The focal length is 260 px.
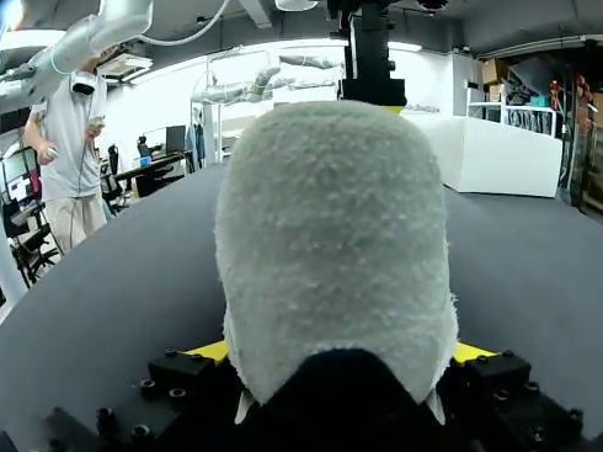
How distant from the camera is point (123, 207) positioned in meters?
3.621

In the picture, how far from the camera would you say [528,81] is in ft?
6.200

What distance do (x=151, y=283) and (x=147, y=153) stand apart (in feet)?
15.207

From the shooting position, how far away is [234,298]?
0.065m

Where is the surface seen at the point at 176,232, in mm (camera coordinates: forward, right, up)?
(319, -168, -5)

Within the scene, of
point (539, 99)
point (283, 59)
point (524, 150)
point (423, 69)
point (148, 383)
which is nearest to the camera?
point (148, 383)

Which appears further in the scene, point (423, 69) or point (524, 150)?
point (423, 69)

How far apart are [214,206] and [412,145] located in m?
0.392

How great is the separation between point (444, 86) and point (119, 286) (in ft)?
17.455

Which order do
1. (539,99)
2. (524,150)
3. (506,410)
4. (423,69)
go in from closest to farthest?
(506,410), (524,150), (539,99), (423,69)

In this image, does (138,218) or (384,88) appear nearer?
(384,88)

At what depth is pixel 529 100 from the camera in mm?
2088

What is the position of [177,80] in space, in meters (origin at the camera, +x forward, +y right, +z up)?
(4.168, -2.575, 2.907)

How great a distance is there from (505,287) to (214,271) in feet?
0.816

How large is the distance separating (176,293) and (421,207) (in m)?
0.198

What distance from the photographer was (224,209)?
2.54 inches

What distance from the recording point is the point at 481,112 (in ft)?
12.021

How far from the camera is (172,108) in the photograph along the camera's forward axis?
14.215 feet

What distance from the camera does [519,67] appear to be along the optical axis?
195.2 centimetres

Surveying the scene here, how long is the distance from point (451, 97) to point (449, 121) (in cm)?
474.9

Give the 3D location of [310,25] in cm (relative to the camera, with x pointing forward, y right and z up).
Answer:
(366.9, -0.5, 366.0)

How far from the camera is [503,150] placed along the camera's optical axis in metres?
0.361

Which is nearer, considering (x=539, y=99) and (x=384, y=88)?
(x=384, y=88)
